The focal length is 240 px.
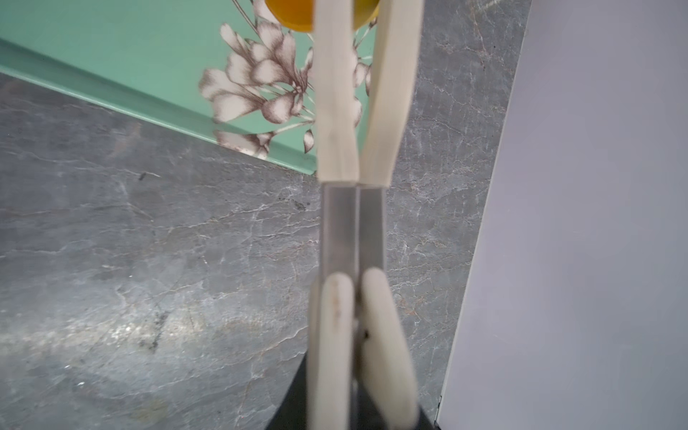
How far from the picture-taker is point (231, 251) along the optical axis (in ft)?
0.633

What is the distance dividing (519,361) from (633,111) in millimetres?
299

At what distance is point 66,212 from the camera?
14.6 cm

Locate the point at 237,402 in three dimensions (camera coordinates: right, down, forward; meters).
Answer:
(-0.098, 0.163, 0.214)

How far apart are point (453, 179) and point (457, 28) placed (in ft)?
0.514

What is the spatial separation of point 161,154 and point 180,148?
0.012 meters

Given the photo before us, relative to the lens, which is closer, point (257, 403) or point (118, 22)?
point (118, 22)

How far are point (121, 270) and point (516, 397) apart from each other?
432 mm

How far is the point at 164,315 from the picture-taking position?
0.178 metres

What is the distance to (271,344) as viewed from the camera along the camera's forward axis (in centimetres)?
22.1

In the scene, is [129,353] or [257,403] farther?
[257,403]

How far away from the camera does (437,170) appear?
0.286 meters

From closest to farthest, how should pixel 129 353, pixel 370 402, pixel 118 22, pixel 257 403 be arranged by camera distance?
1. pixel 370 402
2. pixel 118 22
3. pixel 129 353
4. pixel 257 403

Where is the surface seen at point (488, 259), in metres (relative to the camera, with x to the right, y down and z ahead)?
(0.199, 0.070, 0.341)

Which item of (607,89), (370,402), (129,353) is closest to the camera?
(370,402)

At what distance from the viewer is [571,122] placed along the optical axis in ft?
0.987

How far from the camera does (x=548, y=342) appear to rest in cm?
28.6

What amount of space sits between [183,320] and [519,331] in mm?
373

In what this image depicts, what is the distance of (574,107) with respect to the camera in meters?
0.301

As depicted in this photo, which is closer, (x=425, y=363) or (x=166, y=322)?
(x=166, y=322)

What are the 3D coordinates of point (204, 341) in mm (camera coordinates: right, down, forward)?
(-115, 101, 193)

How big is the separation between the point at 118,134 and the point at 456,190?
322 mm

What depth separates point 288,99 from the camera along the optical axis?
191 mm
